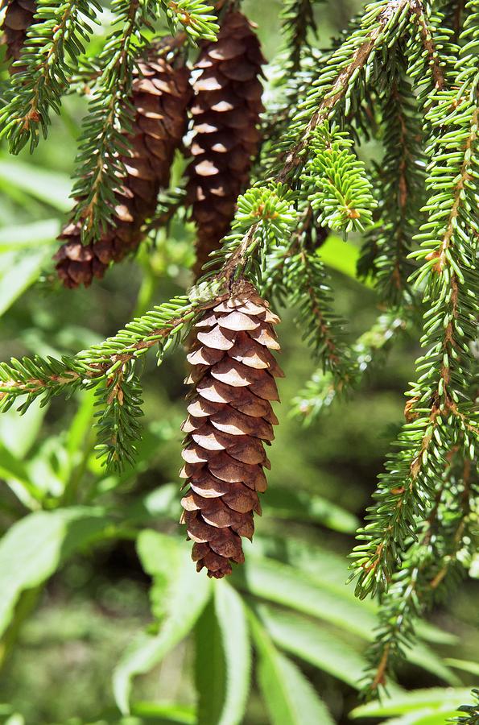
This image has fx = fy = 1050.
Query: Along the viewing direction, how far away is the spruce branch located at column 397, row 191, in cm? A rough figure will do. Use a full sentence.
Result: The spruce branch located at column 397, row 191 appears at a camera distance of 37 centimeters.
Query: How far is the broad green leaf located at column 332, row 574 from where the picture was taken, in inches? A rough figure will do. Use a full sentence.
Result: The distance from the camera to the broad green leaf located at column 332, row 574 is 24 inches.
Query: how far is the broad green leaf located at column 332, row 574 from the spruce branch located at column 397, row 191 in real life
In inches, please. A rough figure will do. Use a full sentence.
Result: The 3D distance between the spruce branch located at column 397, row 191 and the broad green leaf located at column 332, row 574 comes to 12 inches.
